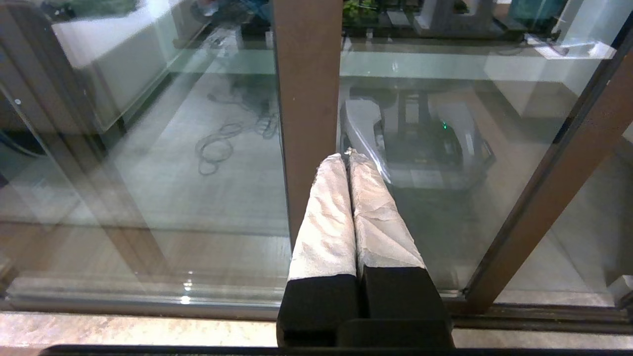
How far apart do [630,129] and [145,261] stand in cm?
108.4

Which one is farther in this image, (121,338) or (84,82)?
(121,338)

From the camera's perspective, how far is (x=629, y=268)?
0.82 m

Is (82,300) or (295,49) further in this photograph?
(82,300)

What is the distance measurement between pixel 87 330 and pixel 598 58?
1.41 metres

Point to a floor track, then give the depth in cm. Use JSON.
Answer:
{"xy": [149, 302], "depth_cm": 100.6}

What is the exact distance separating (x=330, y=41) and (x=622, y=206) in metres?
0.70

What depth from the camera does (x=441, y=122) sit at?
53.4 centimetres

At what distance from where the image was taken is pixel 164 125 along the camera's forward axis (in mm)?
542

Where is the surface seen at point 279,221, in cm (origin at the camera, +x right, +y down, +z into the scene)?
(-7.8, 8.7, 71.1)

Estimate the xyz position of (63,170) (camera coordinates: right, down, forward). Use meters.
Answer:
(-0.494, -0.022, 0.628)

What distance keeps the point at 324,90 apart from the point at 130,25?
270 mm

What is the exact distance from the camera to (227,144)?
22.12 inches

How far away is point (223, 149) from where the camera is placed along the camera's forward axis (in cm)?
57.0

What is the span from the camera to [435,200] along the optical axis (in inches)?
26.05

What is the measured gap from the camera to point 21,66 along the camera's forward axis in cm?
47.3

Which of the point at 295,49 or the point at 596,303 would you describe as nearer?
the point at 295,49

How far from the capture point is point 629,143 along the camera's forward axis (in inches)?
21.21
